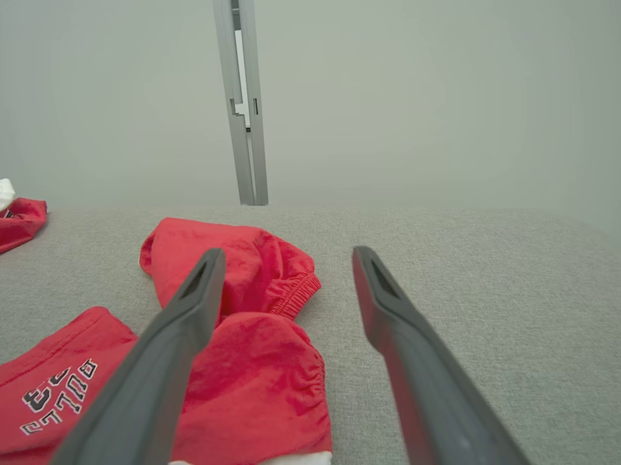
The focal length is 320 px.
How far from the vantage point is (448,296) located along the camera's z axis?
0.308 meters

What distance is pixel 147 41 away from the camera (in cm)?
65.6

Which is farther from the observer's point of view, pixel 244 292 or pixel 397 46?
pixel 397 46

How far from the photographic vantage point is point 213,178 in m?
0.798

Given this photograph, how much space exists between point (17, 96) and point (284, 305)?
94.5 cm

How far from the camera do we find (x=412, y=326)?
80mm

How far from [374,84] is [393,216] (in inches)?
14.41

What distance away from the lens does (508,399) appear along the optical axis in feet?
0.733

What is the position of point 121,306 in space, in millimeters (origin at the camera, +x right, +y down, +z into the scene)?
(-179, 71, 286)

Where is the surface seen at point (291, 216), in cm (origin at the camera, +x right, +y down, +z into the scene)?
(-2.8, -2.4, 45.9)

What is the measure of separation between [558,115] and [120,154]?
100.6 cm

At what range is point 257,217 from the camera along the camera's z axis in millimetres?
455

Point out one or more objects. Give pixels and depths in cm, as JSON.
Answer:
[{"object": "shorts", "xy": [264, 381], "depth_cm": 19.0}]

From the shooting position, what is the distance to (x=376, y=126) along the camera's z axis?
725 millimetres

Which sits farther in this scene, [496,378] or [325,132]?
[325,132]

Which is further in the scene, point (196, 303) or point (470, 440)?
point (196, 303)

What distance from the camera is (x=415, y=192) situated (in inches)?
31.26

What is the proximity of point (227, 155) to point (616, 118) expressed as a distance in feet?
2.756
